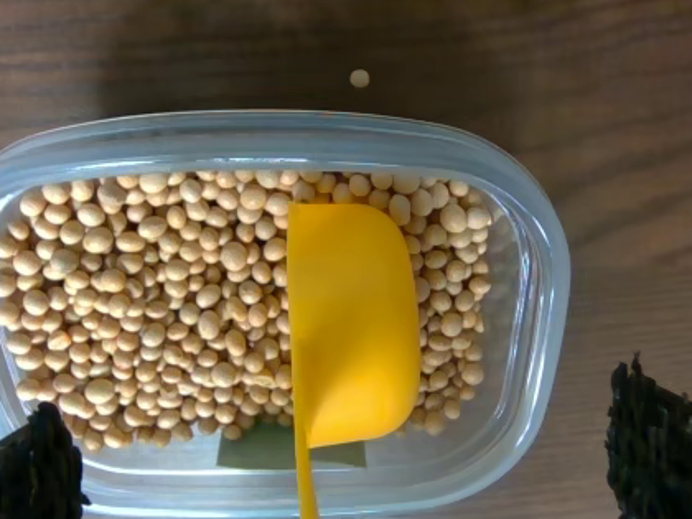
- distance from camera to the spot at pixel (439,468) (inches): 6.6
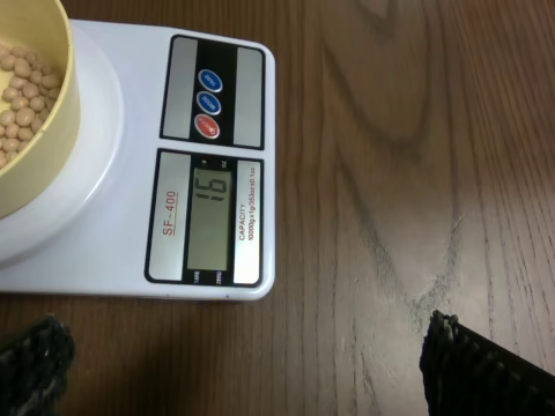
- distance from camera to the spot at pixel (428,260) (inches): 8.5
